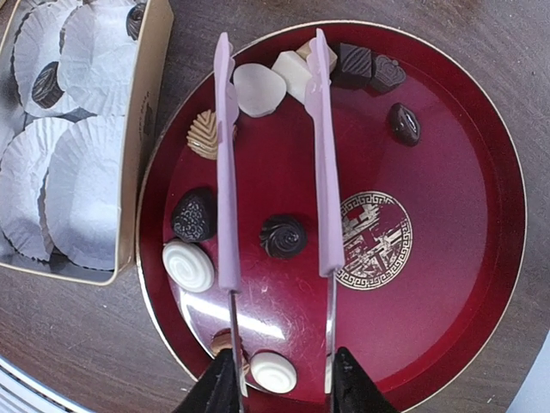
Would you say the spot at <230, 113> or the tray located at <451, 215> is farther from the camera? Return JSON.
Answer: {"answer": "tray located at <451, 215>"}
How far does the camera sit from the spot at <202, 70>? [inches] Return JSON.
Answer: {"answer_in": 7.1}
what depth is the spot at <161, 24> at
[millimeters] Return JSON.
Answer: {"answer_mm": 153}
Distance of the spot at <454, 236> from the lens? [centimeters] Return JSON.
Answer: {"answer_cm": 20.8}
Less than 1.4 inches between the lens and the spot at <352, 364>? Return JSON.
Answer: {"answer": false}
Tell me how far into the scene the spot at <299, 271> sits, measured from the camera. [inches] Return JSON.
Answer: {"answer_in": 7.6}
